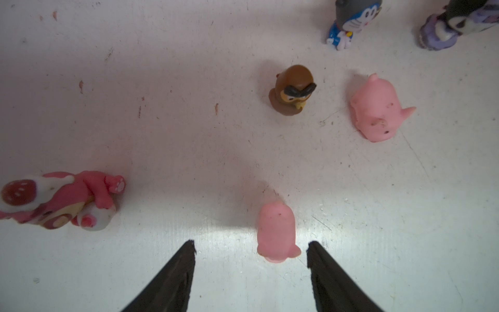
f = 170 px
> Starting at the gripper's fingertips, how far do you go along each camera axis (x right, y down, z forward) to get to the pink pig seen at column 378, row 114? Answer in centimeters as x, y, z.
(9.6, -7.8, 3.6)
> In centimeters, what are the coordinates of the pink bear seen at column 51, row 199 in a camera-aligned frame (x right, y down, z forward) whose origin is the gripper's fingertip point?
(-11.9, -2.4, 0.9)
